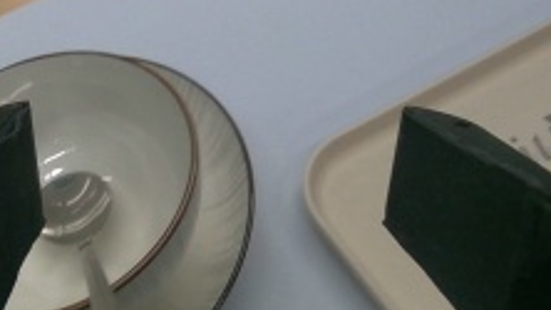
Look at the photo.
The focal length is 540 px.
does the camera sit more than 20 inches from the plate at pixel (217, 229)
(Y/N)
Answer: N.
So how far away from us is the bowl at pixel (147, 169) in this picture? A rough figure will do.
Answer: ~9 inches.
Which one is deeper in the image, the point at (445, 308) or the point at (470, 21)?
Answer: The point at (470, 21).
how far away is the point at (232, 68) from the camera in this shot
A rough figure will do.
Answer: ~12 inches.
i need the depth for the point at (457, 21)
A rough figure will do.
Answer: ~13 inches.
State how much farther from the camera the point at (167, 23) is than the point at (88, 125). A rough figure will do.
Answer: ~4 inches.
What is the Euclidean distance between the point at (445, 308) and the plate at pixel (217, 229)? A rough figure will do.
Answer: ~4 inches.
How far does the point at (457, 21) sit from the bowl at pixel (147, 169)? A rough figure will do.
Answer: ~8 inches.
